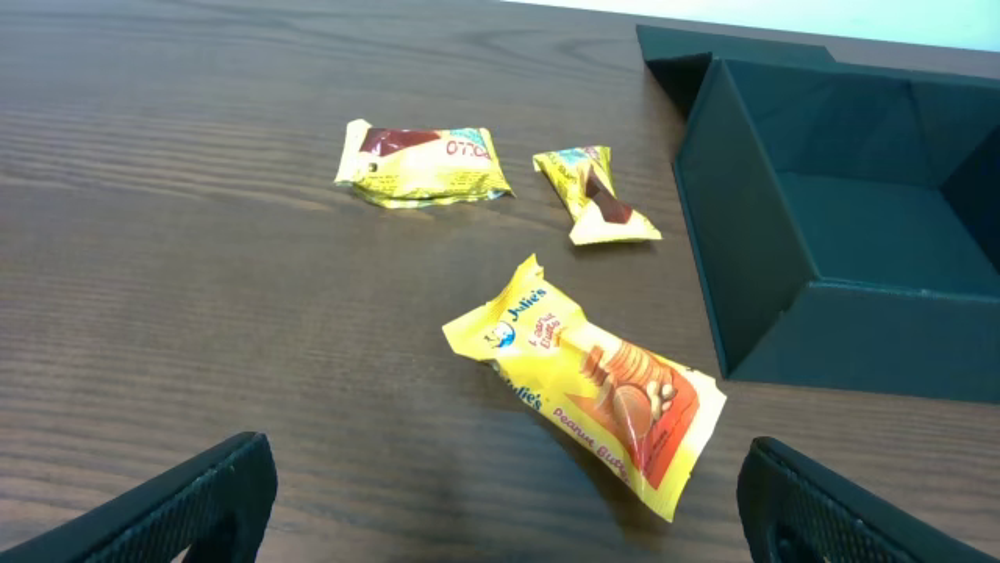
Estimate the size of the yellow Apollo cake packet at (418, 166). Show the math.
Actual size ≈ 9.5 cm
Opposite edges: (341, 160), (500, 173)
Size in pixels = √((500 − 341)² + (173 − 160)²) = 160 px
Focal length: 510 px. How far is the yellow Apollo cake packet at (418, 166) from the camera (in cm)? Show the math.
Depth = focal length × actual size / size in pixels = 510 × 9.5 / 160 = 30.3 cm
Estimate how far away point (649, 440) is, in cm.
20.3
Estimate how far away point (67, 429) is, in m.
0.212
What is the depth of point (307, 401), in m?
0.230
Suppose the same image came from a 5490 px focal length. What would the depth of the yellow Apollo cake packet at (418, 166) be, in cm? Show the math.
Depth = focal length × actual size / size in pixels = 5490 × 9.5 / 160 = 326.0 cm
